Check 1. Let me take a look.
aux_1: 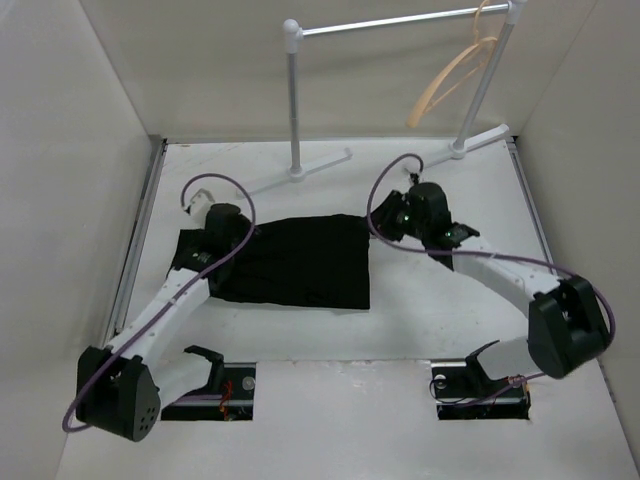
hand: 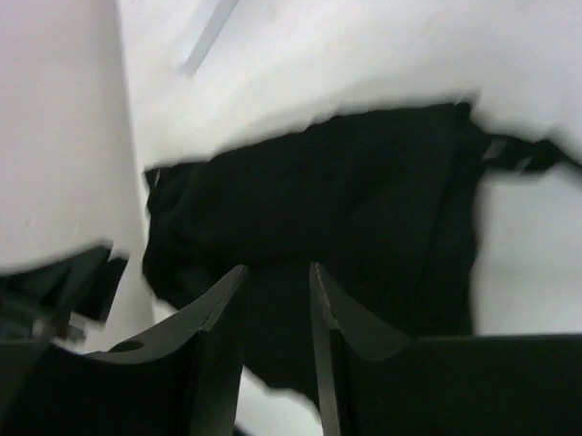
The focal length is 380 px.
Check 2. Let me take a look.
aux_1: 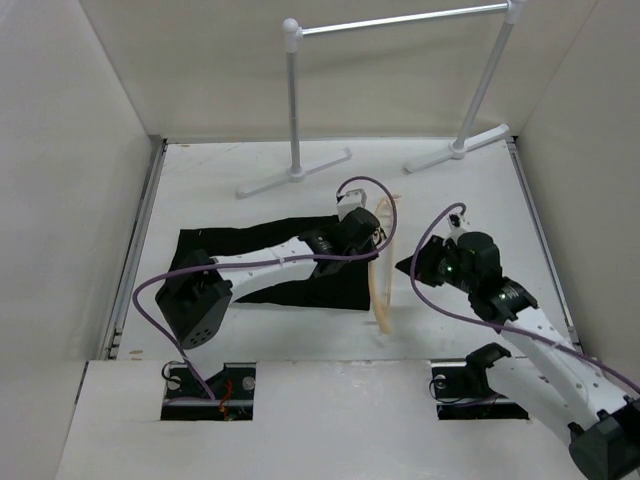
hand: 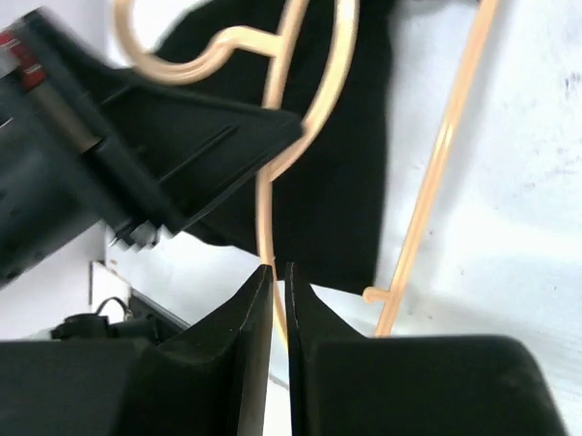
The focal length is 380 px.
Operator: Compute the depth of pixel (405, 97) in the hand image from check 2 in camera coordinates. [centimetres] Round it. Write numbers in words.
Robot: Twenty-seven centimetres.
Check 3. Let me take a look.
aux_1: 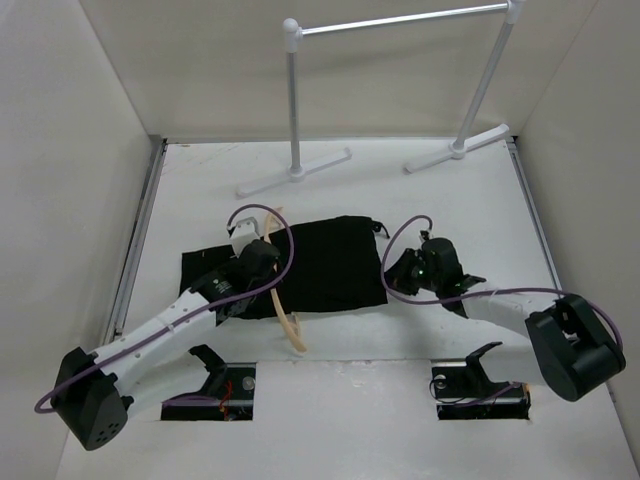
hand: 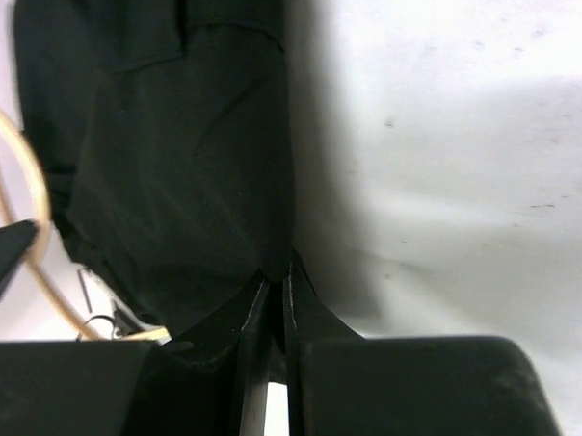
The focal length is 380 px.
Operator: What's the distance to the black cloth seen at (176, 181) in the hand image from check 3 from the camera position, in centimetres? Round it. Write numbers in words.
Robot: Twenty centimetres.
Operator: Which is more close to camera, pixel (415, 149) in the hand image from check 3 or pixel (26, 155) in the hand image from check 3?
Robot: Pixel (415, 149) in the hand image from check 3.
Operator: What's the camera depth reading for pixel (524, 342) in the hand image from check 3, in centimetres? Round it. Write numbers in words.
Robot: Twelve centimetres.
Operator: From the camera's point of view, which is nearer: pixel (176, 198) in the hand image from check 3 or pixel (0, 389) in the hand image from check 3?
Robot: Pixel (0, 389) in the hand image from check 3.
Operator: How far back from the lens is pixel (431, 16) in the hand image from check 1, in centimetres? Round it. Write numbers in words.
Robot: Twenty-four centimetres.
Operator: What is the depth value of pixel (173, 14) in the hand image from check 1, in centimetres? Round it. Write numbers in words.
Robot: Fifty centimetres.
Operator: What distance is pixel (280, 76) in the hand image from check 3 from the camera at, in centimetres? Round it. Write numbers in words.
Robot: Sixteen centimetres.
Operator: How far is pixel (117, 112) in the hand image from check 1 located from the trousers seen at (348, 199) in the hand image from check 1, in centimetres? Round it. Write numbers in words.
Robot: Sixty-three centimetres.
